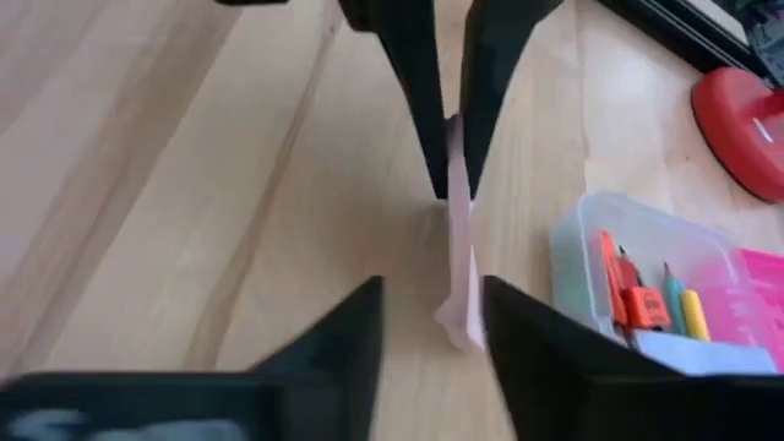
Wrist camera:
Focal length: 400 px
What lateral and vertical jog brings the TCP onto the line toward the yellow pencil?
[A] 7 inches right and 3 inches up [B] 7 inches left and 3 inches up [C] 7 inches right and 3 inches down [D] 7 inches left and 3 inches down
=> [C] 7 inches right and 3 inches down
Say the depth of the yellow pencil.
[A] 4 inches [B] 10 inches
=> [B] 10 inches
